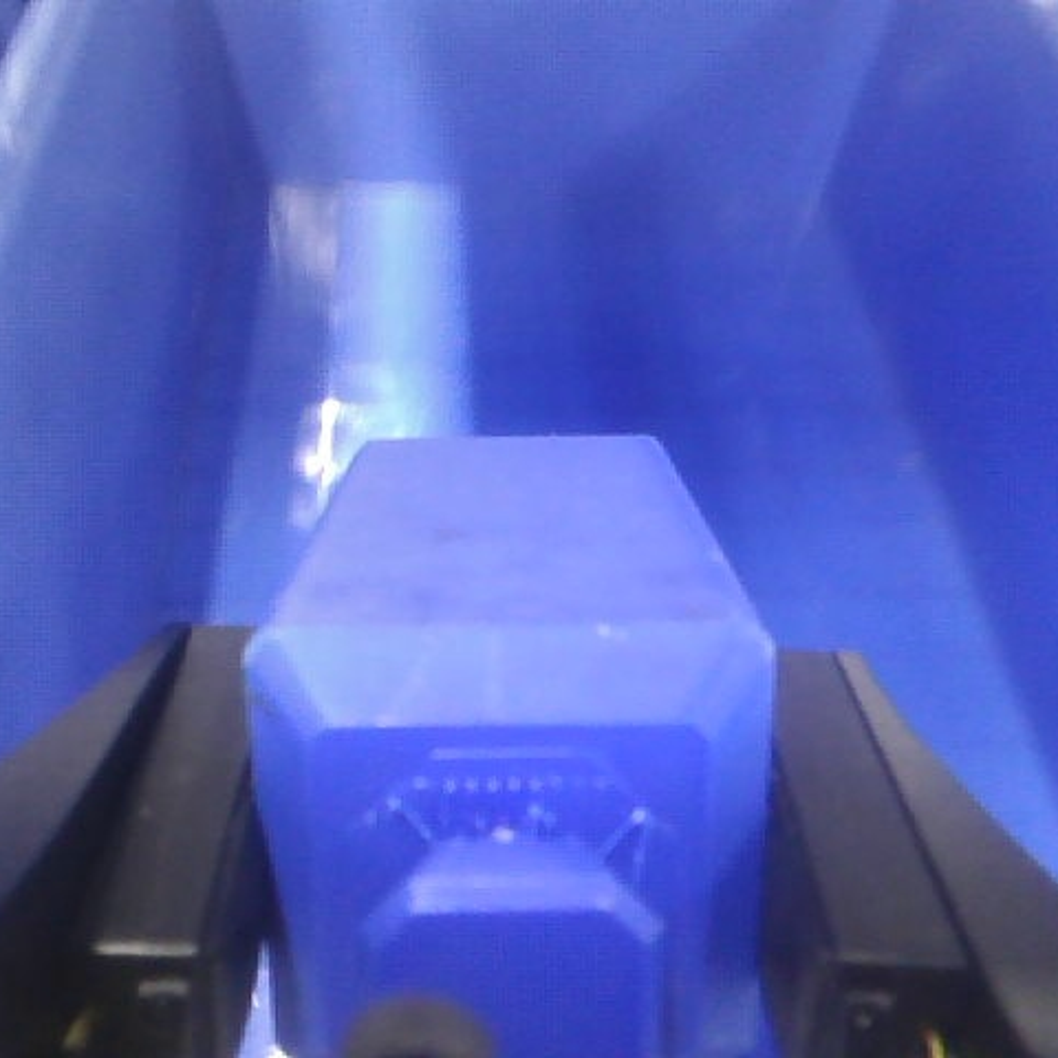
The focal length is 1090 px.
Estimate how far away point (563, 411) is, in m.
0.468
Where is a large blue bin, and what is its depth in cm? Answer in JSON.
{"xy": [869, 252], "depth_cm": 50.9}
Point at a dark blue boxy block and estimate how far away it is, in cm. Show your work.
Pixel: (512, 662)
Endpoints: (256, 748), (765, 748)
Size in the image = 765 - 256 = 509 px
Physical size ≈ 4.0 cm
Depth = focal length * physical size / size in the image = 1090 * 4.0 / 509 = 8.6 cm
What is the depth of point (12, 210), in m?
0.283
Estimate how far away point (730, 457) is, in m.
0.454
